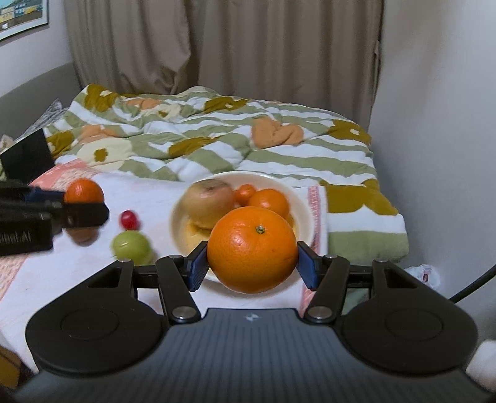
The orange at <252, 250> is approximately forty-nine millimetres in width.
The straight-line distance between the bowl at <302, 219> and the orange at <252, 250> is two hundred twenty millimetres.
